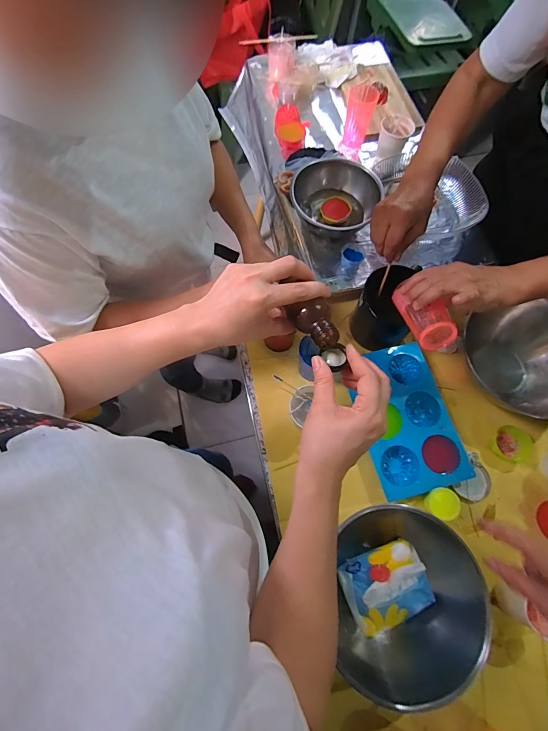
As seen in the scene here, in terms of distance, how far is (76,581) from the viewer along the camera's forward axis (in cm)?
18.2

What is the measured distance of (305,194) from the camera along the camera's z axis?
2.437 feet

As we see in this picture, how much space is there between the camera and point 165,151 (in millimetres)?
459

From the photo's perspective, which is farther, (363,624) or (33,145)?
(363,624)

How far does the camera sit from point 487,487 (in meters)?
0.581

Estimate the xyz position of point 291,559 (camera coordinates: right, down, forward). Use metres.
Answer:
(0.016, 0.175, 0.303)

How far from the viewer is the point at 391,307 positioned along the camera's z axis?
61.6cm

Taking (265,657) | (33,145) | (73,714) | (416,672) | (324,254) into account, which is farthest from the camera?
(324,254)

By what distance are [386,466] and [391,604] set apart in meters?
0.207

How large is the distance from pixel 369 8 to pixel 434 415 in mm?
1536

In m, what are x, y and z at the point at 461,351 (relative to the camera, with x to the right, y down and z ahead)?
(0.378, -0.029, 0.680)

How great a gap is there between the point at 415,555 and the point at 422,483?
4.38 inches

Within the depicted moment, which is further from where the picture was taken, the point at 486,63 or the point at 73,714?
the point at 486,63

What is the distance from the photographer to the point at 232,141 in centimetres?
160.3

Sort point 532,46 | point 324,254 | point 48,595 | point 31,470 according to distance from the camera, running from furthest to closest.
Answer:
1. point 324,254
2. point 532,46
3. point 31,470
4. point 48,595

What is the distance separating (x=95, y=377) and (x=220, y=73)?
1500mm

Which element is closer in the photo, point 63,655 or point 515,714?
point 63,655

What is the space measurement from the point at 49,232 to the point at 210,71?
138.3cm

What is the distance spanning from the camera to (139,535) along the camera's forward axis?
22.2 centimetres

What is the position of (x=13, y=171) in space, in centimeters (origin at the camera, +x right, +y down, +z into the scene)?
(-25.0, -18.7, 32.4)

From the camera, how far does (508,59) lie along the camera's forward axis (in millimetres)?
513

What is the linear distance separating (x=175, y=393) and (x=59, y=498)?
1230 millimetres

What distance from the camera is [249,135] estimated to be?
3.293 ft
